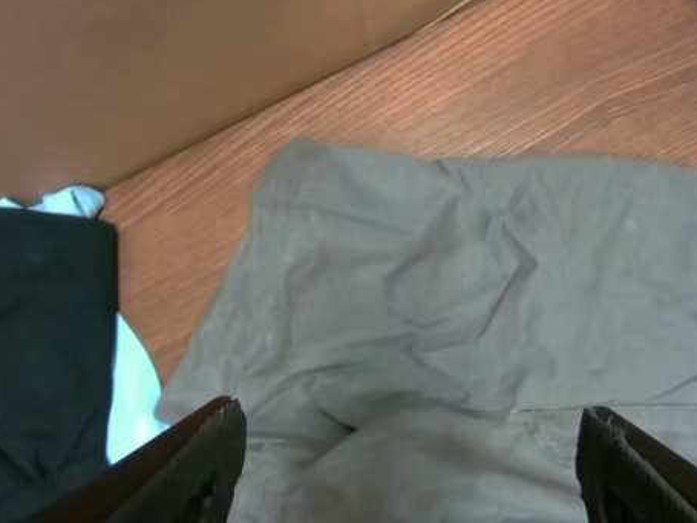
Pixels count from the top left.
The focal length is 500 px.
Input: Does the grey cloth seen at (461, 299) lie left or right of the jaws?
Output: right
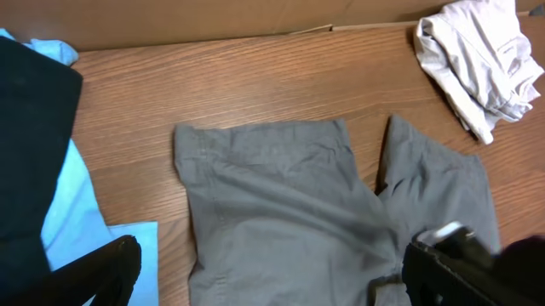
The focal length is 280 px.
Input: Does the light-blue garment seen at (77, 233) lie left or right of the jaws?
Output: left
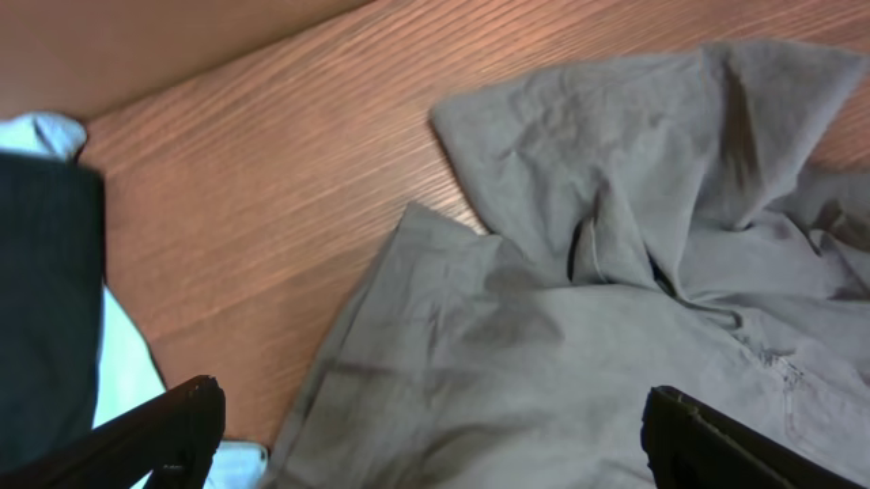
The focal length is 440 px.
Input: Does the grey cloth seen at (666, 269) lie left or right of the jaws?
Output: right
